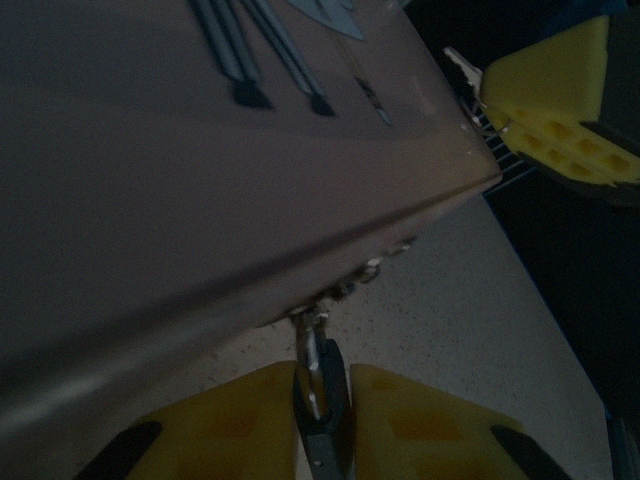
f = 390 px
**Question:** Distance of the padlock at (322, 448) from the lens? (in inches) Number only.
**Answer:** 2.8

